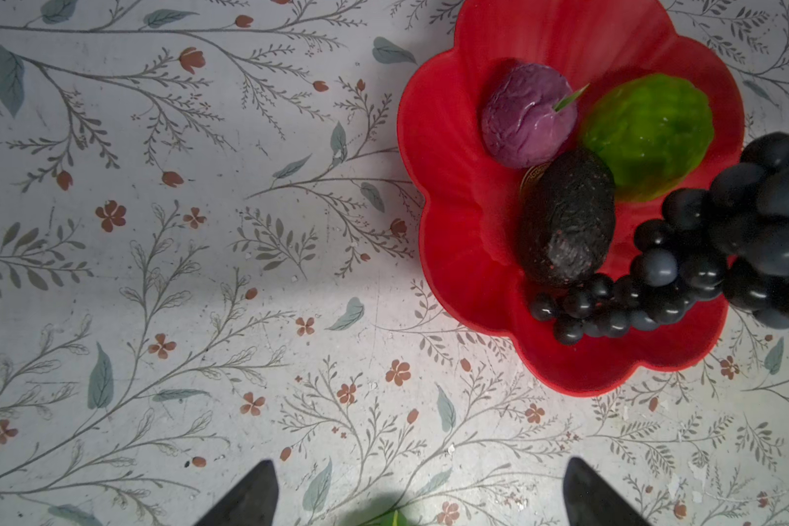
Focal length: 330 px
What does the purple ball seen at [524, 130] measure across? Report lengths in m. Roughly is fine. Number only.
0.05
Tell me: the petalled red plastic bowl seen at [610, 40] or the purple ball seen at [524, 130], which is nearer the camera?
purple ball
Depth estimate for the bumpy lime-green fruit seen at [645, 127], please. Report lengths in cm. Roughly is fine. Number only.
20
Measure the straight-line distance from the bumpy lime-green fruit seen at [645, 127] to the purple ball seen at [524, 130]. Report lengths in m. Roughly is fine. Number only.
0.07
